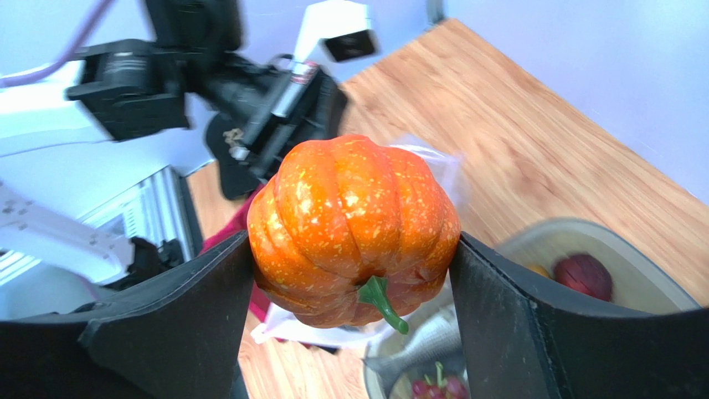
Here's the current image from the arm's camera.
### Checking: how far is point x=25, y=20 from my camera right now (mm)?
574

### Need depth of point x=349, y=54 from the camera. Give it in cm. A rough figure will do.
31

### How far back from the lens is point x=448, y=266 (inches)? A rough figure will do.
6

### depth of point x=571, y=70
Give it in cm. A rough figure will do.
57

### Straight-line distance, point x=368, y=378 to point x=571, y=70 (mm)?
563

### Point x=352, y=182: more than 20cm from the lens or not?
no

